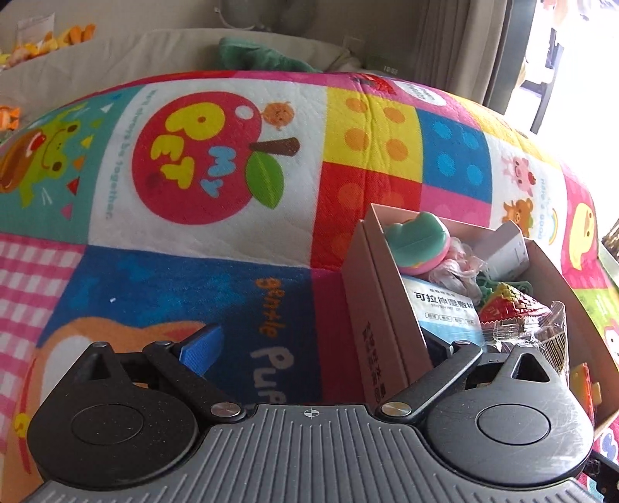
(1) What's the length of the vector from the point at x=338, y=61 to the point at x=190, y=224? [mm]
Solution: 747 mm
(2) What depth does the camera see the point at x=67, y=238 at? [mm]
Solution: 190 mm
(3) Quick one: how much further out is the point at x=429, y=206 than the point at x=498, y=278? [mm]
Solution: 50 mm
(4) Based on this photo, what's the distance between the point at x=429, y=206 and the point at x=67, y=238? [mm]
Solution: 341 mm
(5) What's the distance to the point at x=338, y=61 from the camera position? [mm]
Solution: 701 mm
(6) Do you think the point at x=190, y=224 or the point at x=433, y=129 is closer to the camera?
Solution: the point at x=190, y=224
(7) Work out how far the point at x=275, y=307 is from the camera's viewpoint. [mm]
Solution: 196 mm
